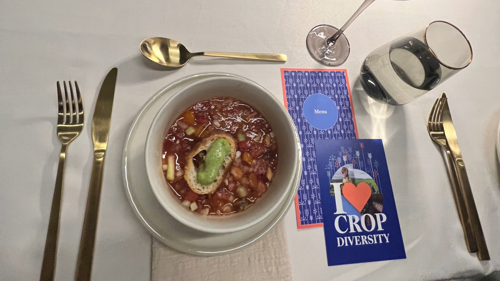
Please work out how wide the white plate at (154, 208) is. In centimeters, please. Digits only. 16.2
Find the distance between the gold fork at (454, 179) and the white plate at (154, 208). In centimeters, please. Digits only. 33.9
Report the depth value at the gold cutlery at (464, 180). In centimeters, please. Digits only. 33.1
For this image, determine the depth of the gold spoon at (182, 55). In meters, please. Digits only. 0.324
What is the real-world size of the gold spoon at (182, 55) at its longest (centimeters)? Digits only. 16.6
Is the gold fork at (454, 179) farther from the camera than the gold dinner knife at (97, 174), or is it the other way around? gold fork
